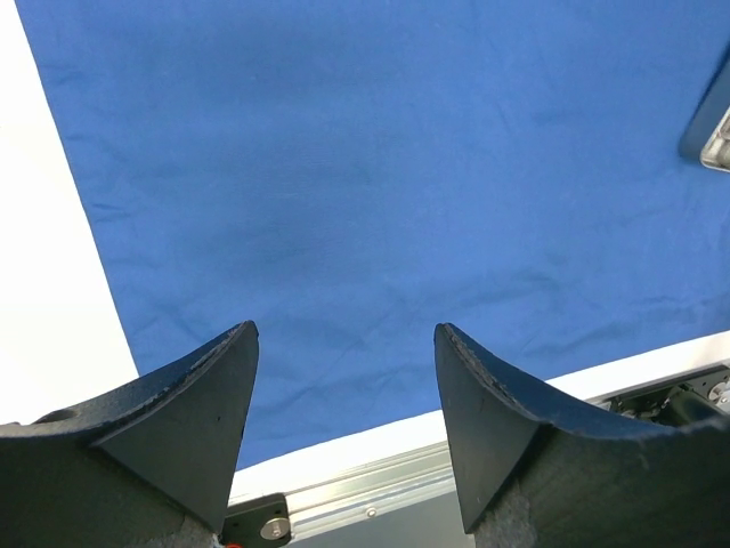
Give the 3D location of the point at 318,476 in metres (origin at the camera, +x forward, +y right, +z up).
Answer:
(0.440, -0.043, -0.194)

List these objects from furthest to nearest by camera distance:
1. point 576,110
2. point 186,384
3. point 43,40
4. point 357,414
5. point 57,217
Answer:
1. point 357,414
2. point 576,110
3. point 57,217
4. point 43,40
5. point 186,384

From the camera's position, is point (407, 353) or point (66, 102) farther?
point (407, 353)

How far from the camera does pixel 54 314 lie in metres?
0.284

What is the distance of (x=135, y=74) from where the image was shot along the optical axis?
24.3 cm

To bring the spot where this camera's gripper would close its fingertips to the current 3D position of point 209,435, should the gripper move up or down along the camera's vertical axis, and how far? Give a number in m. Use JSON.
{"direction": "down", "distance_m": 0.019}

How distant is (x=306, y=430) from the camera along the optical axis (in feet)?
1.311

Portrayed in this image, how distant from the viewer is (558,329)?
44.9 cm

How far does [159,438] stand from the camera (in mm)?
78

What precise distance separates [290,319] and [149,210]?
124 mm

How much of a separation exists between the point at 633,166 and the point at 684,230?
0.115 meters

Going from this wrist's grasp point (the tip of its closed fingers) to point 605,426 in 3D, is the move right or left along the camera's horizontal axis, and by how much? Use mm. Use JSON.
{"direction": "right", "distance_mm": 41}

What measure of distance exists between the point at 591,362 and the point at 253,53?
453 millimetres

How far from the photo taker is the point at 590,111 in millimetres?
351

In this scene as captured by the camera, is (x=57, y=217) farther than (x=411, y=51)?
No

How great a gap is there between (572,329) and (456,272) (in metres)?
0.169

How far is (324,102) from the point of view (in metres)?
0.283

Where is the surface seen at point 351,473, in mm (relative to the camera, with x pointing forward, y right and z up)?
(453, -11, -197)

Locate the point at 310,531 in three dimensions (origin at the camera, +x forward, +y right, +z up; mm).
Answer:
(472, -55, -267)

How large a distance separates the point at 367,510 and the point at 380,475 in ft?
0.169

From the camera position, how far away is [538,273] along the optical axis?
1.333ft

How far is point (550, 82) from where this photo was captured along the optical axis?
32.9 cm

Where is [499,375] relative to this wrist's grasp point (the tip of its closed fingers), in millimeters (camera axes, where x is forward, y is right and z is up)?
(-53, 34, -3)

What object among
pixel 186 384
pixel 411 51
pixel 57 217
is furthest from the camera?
pixel 411 51

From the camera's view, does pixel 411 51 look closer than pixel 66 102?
No

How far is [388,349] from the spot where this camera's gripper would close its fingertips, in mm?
244

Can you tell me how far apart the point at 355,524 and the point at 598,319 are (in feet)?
1.122
